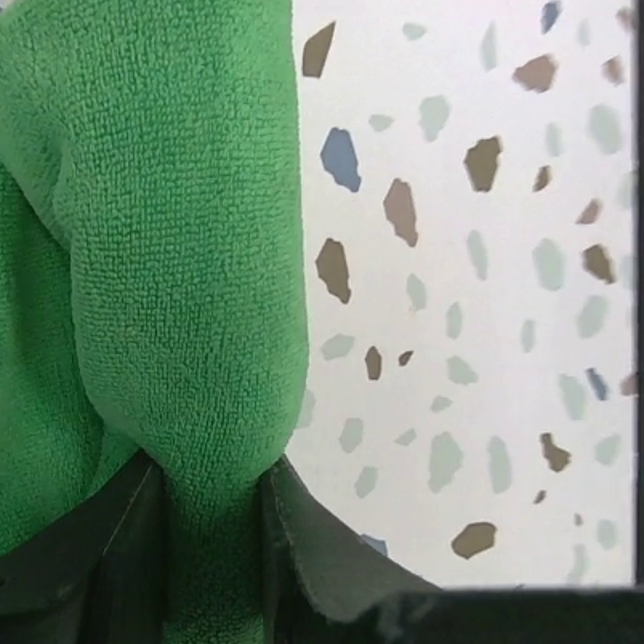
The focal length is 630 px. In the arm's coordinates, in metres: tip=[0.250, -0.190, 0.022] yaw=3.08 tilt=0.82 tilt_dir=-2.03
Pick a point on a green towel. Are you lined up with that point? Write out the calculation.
Green towel: at (15, 273)
Where the gripper would land if it went straight down: (212, 457)
Gap right in the picture ≈ -0.042 m
Gap up in the picture ≈ 0.043 m
Picture right, in the arm's axes = (cos(yaw), sin(yaw)) = (cos(3.08), sin(3.08)) = (-0.998, 0.062)
Picture up, in the arm's axes = (-sin(yaw), cos(yaw)) = (-0.062, -0.998)
Move = gap right * picture right + gap up * picture up = -0.042 * (-0.998, 0.062) + 0.043 * (-0.062, -0.998) = (0.039, -0.046) m
Goal = tip + move = (0.250, -0.190) + (0.039, -0.046) = (0.289, -0.236) m
Length of the move = sqrt(0.039^2 + (-0.046)^2) = 0.060 m
Lined up (within 0.02 m)? 0.060 >= 0.02, so no
